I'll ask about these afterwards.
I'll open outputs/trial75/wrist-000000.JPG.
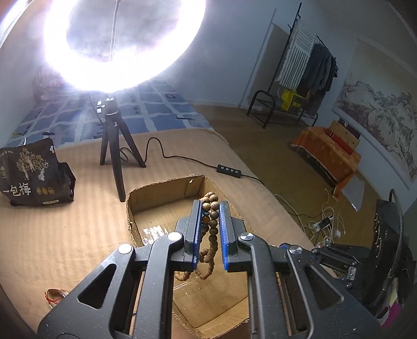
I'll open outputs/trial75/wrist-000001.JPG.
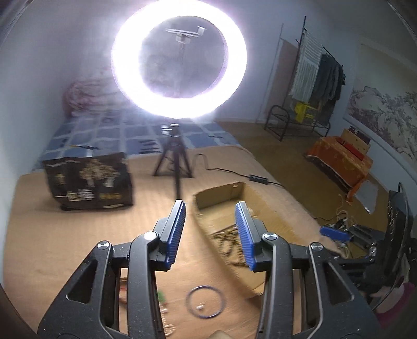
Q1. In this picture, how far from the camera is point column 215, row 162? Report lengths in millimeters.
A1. 597 mm

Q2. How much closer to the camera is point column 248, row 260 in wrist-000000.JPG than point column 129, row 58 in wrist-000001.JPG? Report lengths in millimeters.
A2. 162 mm

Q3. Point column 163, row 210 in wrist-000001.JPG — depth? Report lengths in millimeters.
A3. 382 mm

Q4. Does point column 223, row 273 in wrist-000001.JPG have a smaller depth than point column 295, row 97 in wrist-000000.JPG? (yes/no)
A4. Yes

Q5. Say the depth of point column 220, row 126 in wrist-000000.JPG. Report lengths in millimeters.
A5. 1469 mm

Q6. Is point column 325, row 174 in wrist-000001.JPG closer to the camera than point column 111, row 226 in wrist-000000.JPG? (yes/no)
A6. No

